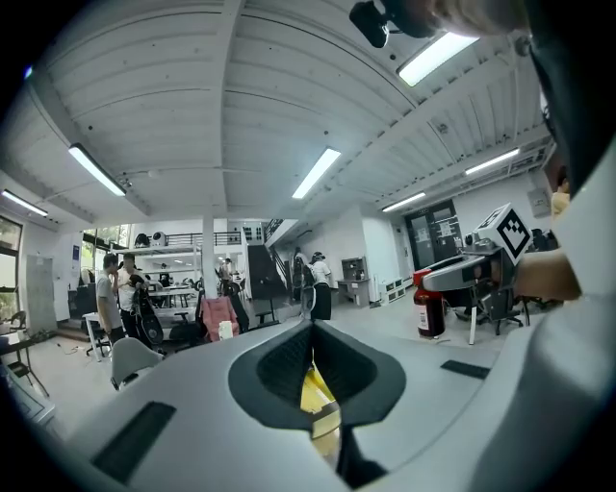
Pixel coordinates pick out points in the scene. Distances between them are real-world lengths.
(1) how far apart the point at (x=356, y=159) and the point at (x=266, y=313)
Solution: 286 centimeters
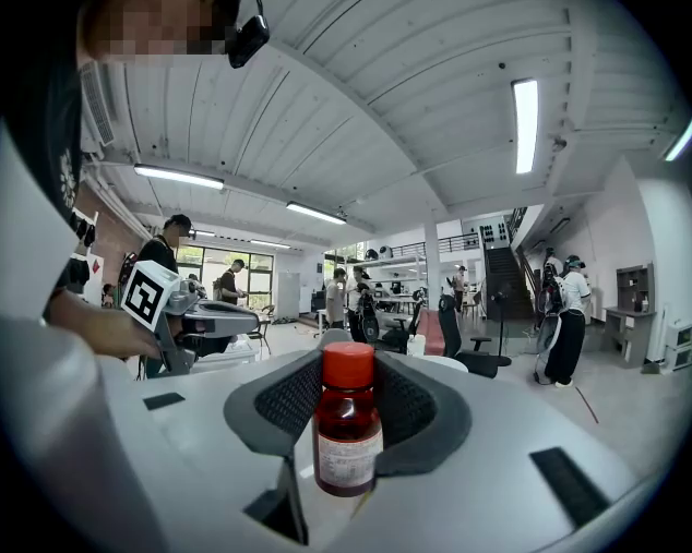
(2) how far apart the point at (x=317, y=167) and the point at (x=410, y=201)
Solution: 188 centimeters
